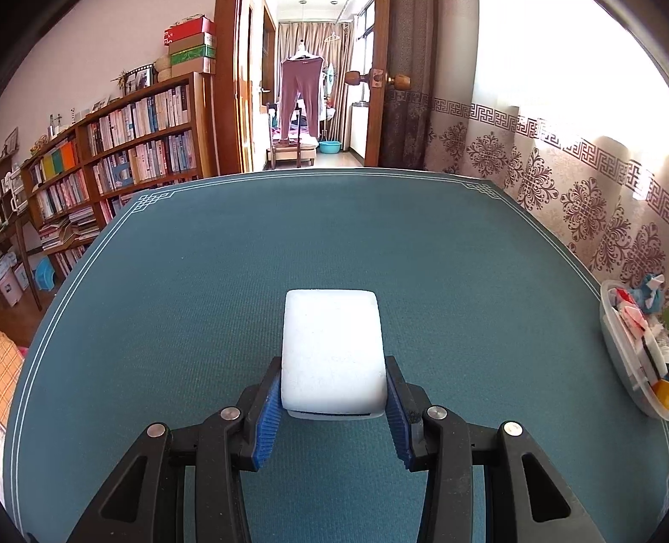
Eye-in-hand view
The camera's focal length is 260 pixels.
Locate the teal table mat with one point. (Use "unknown" if it's out of view.)
Answer:
column 292, row 251
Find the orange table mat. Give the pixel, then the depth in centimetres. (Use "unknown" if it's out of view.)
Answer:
unknown
the depth at the open doorway in centimetres? (Use "unknown" if it's out of view.)
Answer:
222.0
please estimate depth for the spot at column 369, row 319
(Unit: centimetres)
Answer:
12.0
Checking: how far is the white rounded block from my camera right now in centimetres? (Use "unknown" if it's out of view.)
Answer:
10.6
